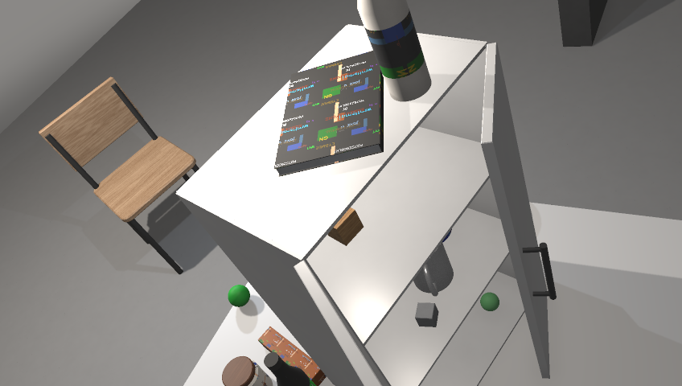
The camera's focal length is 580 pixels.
Tell me the distance from the viewpoint to the spot at pixel x=306, y=222. Use centimeters. Don't use digits.

seventy centimetres

Is the ball @ x=239, y=295 in excess of 320 centimetres from the lens? Yes or no?

no

I'd like to know which is nearer the camera: the block @ x=426, y=314 or the spot at pixel x=271, y=134.

the spot at pixel x=271, y=134

need distance the block @ x=426, y=314 to the ball @ x=239, y=295
Use centimeters. Don't use digits.

sixty-two centimetres

Give the range difference of the spot at pixel x=309, y=366 relative to the book @ x=332, y=115. Use centimeters. Don't use digits.

forty-seven centimetres

Please report the distance between the lens and the spot at pixel x=467, y=360. Use centimeters. Don't use digits.

one hundred eighteen centimetres

